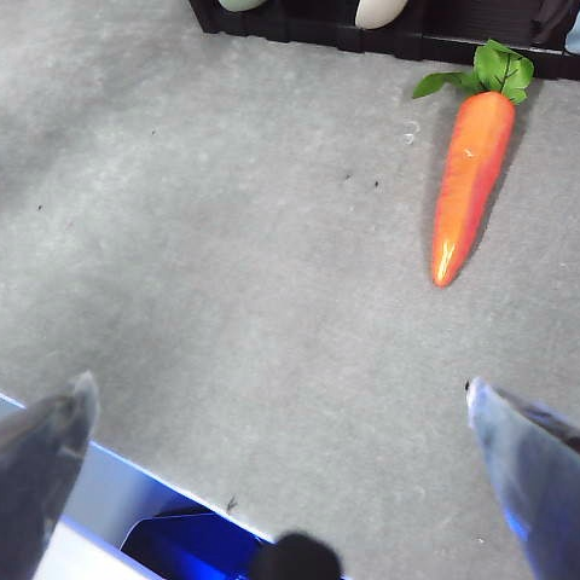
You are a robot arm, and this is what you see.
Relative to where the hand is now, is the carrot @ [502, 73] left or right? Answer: right
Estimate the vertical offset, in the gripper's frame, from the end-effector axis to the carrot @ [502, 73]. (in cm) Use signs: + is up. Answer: 7.4
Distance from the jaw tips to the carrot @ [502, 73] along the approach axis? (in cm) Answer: 30.3
